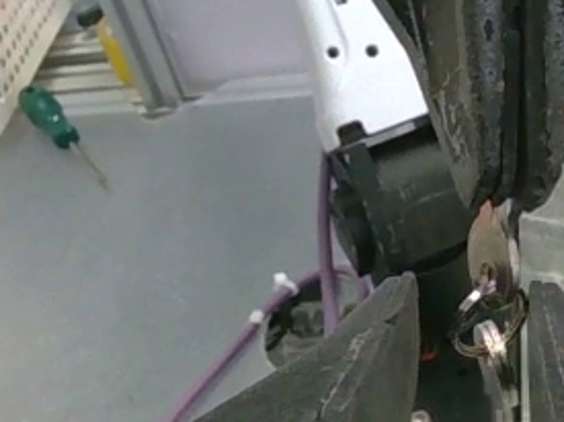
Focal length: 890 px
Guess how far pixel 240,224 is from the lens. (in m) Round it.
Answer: About 0.65m.
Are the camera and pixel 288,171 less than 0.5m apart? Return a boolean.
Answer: False
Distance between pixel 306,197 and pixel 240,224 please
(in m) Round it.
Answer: About 0.05m.
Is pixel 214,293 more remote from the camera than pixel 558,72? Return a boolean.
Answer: True
